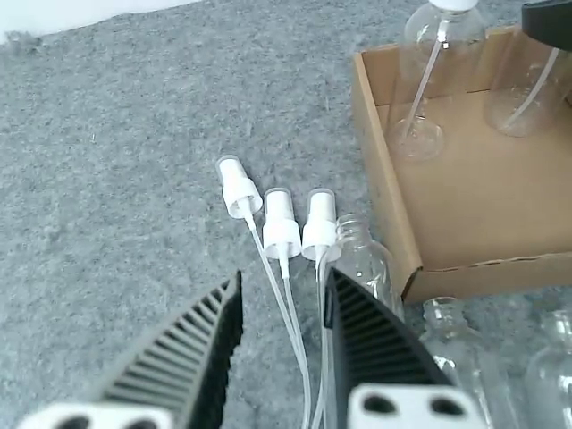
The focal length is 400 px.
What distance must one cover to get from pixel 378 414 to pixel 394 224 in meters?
0.15

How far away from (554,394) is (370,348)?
0.571 ft

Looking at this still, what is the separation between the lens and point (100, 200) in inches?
12.07

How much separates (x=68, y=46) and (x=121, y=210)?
232 mm

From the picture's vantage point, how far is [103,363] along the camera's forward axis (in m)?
0.24

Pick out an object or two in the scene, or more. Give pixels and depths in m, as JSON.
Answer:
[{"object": "box", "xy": [474, 197], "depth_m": 0.268}]

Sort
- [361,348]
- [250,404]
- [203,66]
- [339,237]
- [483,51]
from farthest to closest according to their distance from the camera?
[203,66] → [483,51] → [339,237] → [250,404] → [361,348]

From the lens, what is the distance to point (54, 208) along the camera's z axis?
309 mm

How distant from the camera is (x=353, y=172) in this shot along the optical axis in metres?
0.29

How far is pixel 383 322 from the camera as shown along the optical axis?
0.10 meters

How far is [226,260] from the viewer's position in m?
0.27

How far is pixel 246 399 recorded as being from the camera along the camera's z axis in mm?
221

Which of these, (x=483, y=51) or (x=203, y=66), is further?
(x=203, y=66)

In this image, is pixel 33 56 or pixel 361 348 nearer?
pixel 361 348

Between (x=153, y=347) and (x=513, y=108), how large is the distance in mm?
307

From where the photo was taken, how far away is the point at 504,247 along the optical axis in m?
0.25

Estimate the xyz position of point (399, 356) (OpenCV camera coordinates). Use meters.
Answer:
(0.025, 0.031, 0.090)

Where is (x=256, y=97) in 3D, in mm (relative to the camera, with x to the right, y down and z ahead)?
(-25, -101, 344)
